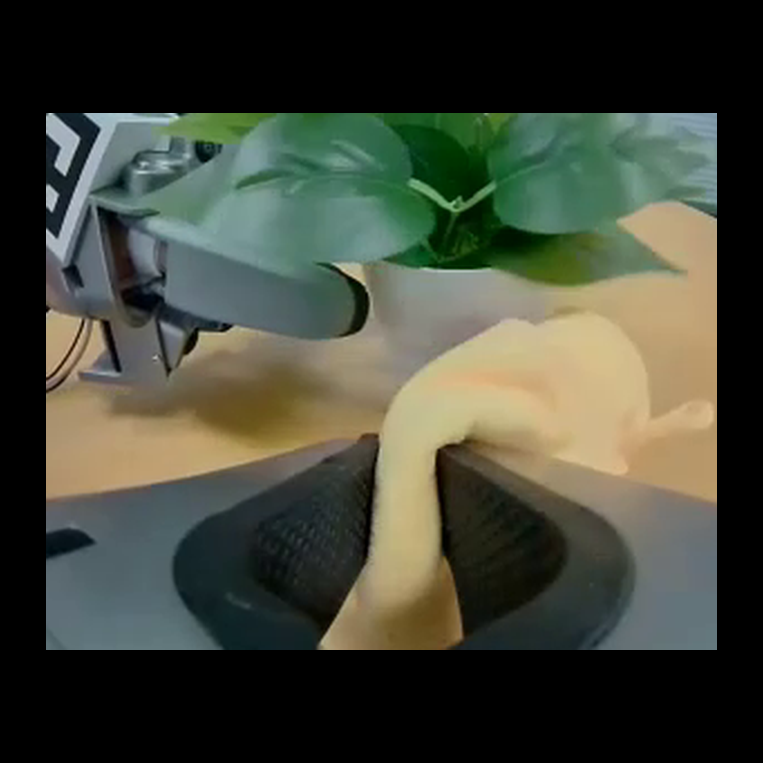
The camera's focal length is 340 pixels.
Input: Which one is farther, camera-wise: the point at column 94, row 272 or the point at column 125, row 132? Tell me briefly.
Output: Looks like the point at column 94, row 272.
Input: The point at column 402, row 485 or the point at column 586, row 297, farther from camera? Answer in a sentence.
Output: The more distant is the point at column 586, row 297.
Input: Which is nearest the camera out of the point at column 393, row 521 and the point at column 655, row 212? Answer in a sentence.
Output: I'd say the point at column 393, row 521.
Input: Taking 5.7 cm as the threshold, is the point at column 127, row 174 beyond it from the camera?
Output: Yep.
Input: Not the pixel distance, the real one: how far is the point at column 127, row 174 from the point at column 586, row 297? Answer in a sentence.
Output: I get 33.5 cm.
